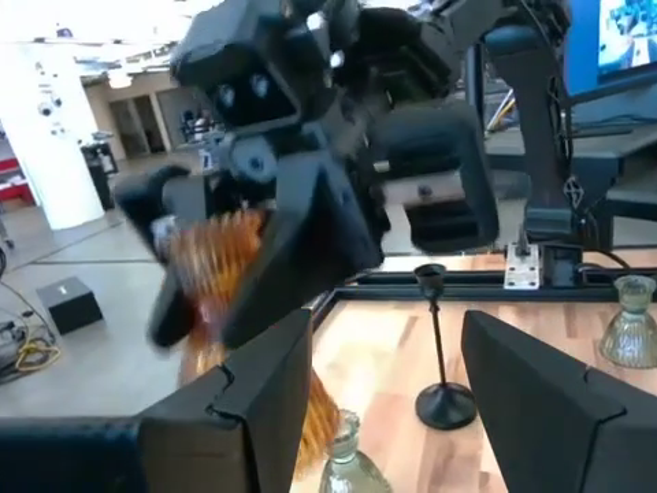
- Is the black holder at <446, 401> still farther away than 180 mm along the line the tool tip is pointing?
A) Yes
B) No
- A
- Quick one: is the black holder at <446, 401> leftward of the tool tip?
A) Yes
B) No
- B
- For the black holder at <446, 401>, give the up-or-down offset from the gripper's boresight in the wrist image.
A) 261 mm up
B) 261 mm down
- B
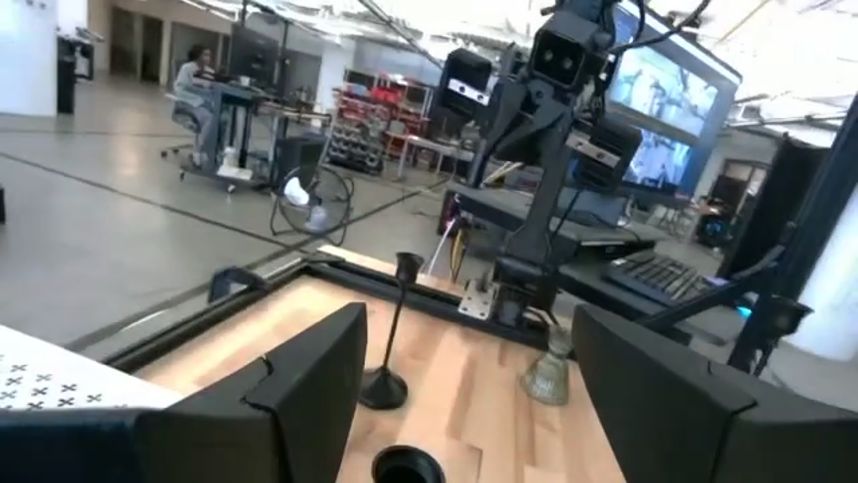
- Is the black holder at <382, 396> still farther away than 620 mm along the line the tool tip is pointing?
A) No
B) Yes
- A
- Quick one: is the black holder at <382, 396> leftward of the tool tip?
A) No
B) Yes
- B
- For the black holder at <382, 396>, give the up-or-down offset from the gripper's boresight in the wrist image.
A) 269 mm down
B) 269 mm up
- A
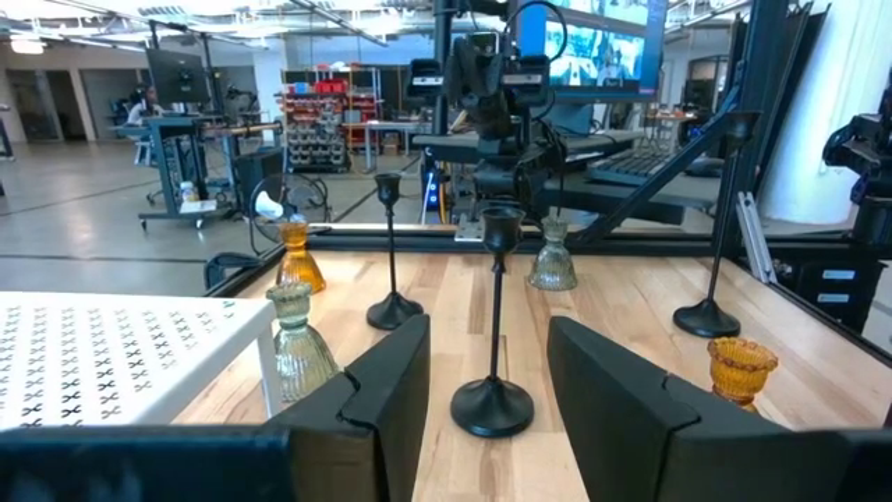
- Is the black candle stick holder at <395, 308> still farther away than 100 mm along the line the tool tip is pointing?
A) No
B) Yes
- B
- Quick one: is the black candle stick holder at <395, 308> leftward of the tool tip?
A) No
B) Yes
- B
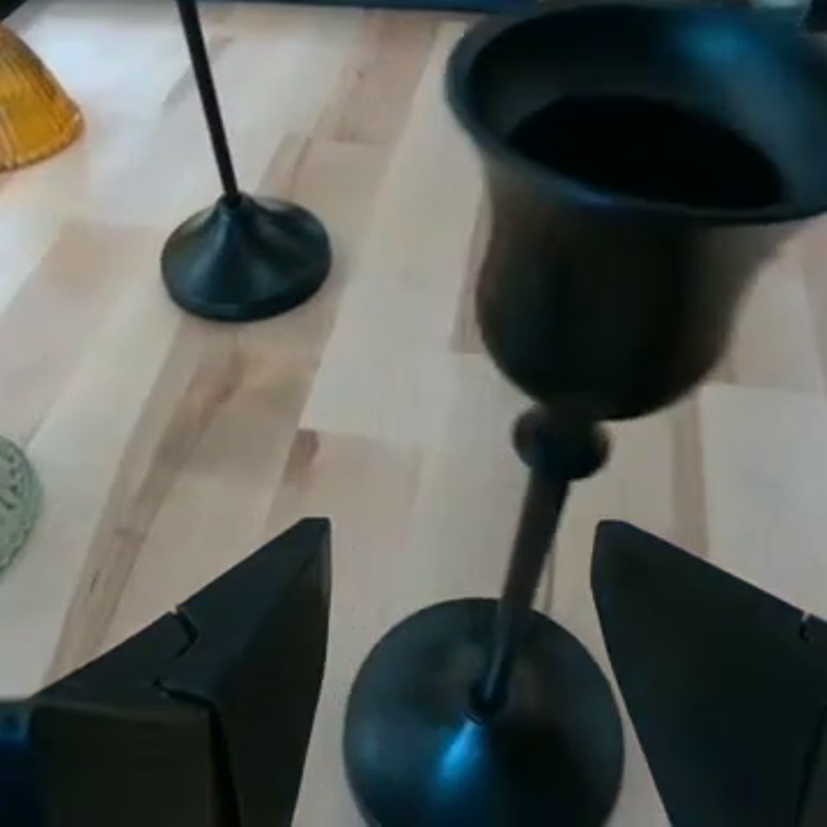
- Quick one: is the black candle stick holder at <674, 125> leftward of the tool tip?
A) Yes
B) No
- B
